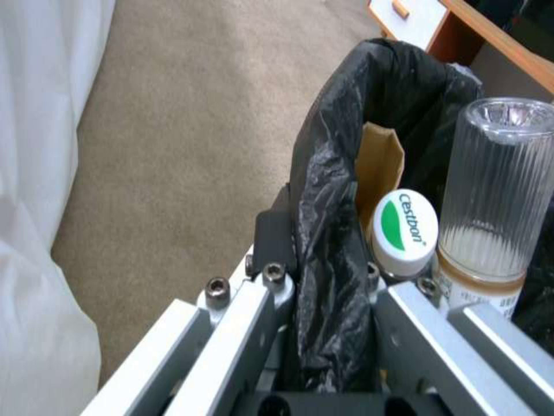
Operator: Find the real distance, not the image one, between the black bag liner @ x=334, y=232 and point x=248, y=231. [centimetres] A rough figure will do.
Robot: I get 54 cm.
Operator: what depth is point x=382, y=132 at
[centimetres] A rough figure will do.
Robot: Roughly 16 cm.
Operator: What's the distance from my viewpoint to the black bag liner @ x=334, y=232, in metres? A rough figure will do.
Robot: It's roughly 0.10 m from the lens.
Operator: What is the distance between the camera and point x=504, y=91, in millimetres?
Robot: 1135 mm.
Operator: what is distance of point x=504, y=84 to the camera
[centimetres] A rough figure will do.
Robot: 115 cm.
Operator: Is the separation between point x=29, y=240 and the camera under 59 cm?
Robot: yep
